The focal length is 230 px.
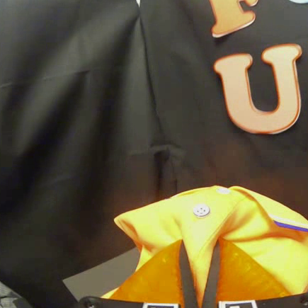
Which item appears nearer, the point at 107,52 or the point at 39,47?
the point at 39,47

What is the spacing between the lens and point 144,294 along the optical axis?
8.3 cm

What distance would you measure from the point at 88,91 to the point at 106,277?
708mm

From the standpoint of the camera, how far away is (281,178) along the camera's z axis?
2.313ft

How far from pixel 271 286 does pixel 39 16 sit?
105.8cm

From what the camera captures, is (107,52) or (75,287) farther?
(107,52)

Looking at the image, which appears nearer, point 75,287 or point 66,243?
point 75,287

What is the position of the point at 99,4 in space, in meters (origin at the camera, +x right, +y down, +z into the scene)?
(-0.294, -0.771, 0.835)

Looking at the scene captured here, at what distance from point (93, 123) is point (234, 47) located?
1.942ft

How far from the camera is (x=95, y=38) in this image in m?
0.834

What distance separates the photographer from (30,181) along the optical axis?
2.248ft

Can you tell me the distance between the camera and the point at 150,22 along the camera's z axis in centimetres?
93.7

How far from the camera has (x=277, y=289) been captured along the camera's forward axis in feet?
0.240

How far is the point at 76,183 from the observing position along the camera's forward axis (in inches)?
30.40

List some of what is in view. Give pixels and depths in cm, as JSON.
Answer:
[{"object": "yellow-orange garment", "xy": [228, 231], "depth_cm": 13.8}]

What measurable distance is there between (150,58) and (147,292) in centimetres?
104.9

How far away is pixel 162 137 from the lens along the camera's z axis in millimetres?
989

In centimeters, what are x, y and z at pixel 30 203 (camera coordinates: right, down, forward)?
(-41.9, 18.5, 67.8)
